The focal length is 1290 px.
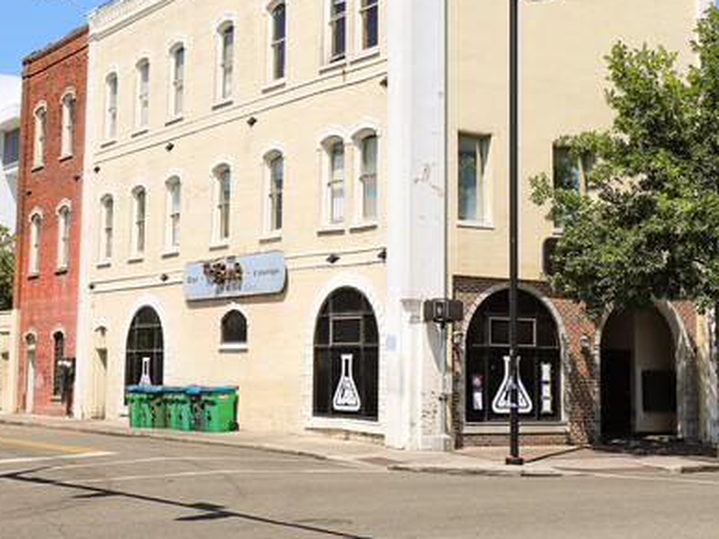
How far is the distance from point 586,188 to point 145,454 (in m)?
10.8

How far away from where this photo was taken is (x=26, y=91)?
146 feet

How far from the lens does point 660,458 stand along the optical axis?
24817 mm

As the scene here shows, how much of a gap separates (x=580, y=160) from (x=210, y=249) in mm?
10113

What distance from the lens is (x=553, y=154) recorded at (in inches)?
1106

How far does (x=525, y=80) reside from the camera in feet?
90.9

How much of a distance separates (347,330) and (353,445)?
113 inches

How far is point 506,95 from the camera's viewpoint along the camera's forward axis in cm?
2745

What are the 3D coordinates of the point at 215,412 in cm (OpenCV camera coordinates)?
(-341, 336, 3066)

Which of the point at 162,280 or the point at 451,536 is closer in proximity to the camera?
the point at 451,536

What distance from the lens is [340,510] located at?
14401mm

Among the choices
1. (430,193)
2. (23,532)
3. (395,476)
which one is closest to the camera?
(23,532)

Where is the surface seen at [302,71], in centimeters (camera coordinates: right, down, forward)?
(-133, -465, 2992)

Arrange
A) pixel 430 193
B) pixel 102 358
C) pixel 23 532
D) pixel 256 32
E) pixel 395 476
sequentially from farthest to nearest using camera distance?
pixel 102 358 > pixel 256 32 > pixel 430 193 > pixel 395 476 > pixel 23 532

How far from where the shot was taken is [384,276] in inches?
1045

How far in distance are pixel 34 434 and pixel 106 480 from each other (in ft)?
43.5

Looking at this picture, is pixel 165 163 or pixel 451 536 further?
pixel 165 163

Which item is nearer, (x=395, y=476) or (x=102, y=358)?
(x=395, y=476)

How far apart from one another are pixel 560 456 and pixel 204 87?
48.0ft

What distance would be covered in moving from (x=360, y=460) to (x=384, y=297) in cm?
413

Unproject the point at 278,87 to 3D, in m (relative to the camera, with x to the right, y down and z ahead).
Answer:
(-1.94, -4.38, 30.75)

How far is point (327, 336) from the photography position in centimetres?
2873

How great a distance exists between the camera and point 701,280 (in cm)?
2374
